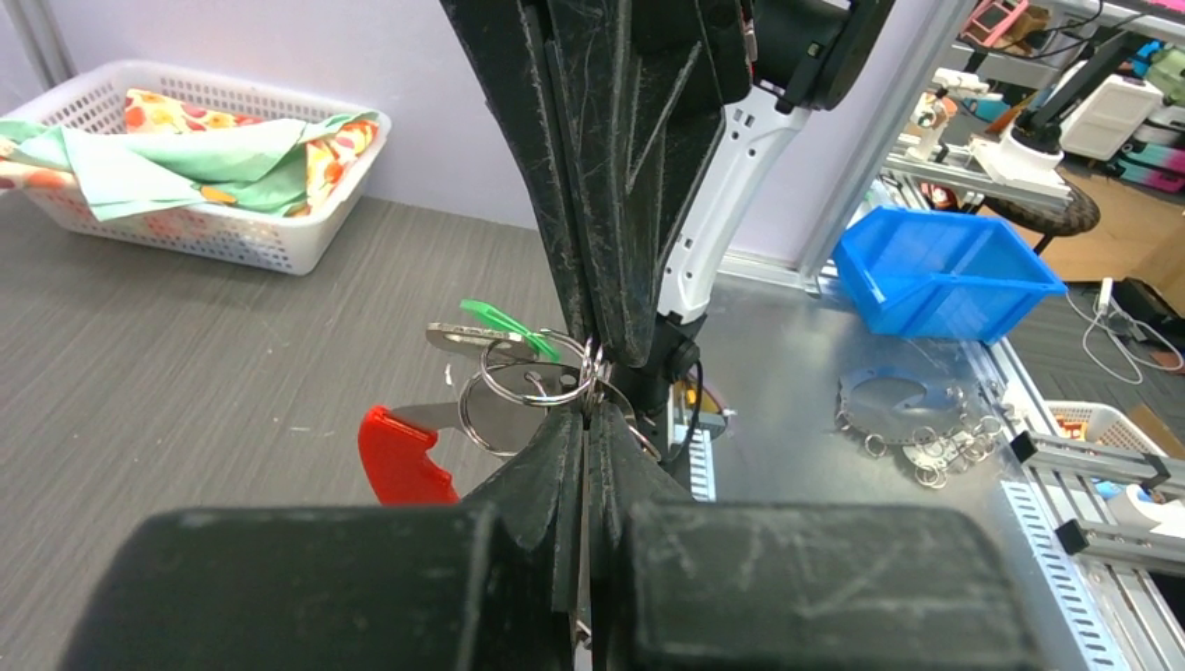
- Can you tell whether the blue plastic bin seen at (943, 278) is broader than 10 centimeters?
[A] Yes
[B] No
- A
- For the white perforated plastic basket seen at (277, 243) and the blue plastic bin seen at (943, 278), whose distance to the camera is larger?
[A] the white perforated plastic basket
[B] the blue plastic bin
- B
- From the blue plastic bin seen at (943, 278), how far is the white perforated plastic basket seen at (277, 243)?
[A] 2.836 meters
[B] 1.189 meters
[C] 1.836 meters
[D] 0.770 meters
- D
